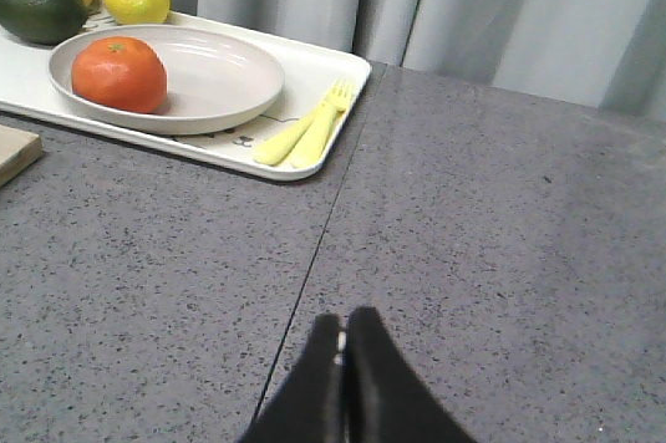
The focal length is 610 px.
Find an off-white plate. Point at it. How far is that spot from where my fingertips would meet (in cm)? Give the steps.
Where the fingertips would meet: pixel (357, 357), depth ≈ 11.7 cm
Off-white plate: pixel (225, 80), depth ≈ 59.4 cm
Ahead = object depth − fingertip depth = 59.4 − 11.7 = 47.7 cm
Right of the fingertips ≈ -11.5 cm
Down from the fingertips ≈ -13.8 cm
Distance = √(ahead² + right² + down²) = √(47.7² + (-11.5)² + (-13.8)²) = 51.0 cm
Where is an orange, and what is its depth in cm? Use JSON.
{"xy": [117, 72], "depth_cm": 46.3}
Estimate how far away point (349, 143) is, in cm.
53.3
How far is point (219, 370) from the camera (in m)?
0.311
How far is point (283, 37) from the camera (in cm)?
68.0
